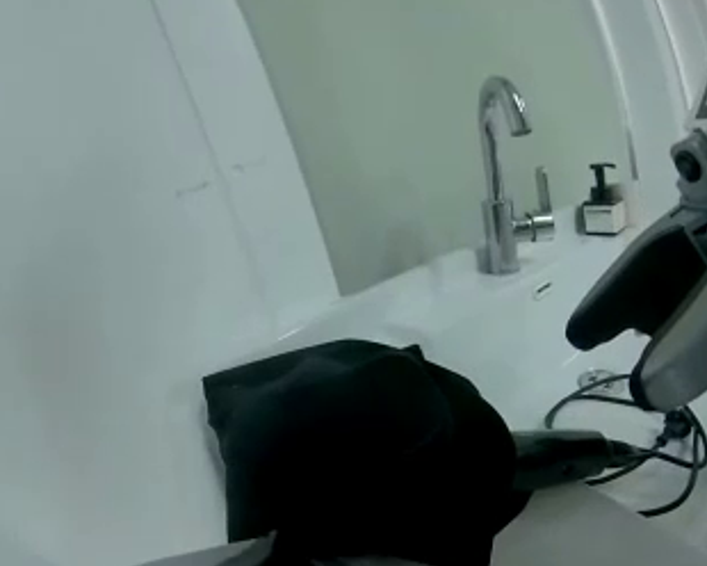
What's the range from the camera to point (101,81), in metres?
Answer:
approx. 0.308 metres
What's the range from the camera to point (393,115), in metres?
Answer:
approx. 0.664 metres
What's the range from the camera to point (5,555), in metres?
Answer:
approx. 0.225 metres
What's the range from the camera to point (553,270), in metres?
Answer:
approx. 0.518 metres
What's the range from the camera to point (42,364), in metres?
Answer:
approx. 0.280 metres
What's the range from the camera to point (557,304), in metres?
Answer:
approx. 0.506 metres
